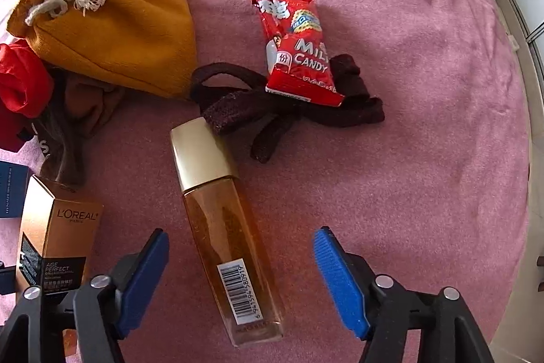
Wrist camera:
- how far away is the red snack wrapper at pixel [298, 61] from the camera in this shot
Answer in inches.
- The depth is 4.4 inches.
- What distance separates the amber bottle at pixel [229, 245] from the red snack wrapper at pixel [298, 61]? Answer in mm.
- Around 93 millimeters.
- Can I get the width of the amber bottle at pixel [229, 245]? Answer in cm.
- 3.0 centimeters
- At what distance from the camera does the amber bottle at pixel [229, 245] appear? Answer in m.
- I'd estimate 0.112 meters.
